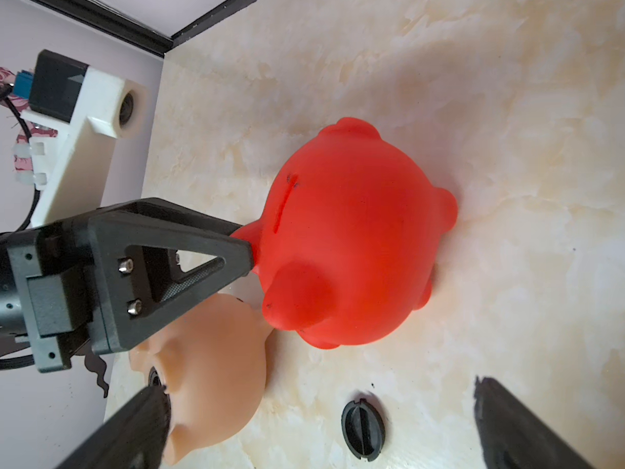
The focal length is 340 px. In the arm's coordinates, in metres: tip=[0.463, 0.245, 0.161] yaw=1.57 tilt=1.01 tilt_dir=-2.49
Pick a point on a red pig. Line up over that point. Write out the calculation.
Red pig: pixel (347, 232)
Where the gripper would land: (499, 357)
Offset right in the picture ≈ -0.028 m
Offset up in the picture ≈ 0.056 m
Picture right, in the arm's axes = (cos(yaw), sin(yaw)) = (cos(1.57), sin(1.57)) = (0.001, 1.000)
Picture up, in the arm's axes = (-sin(yaw), cos(yaw)) = (-1.000, 0.001)
Move = offset right × picture right + offset up × picture up = -0.028 × (0.001, 1.000) + 0.056 × (-1.000, 0.001) = (-0.056, -0.028) m
Goal = tip + move = (0.463, 0.245) + (-0.056, -0.028) = (0.407, 0.217) m
Length of the move = √((-0.056)² + (-0.028)²) = 0.063 m
Lined up before moving (within 0.02 m)? 0.063 ≥ 0.02, so no
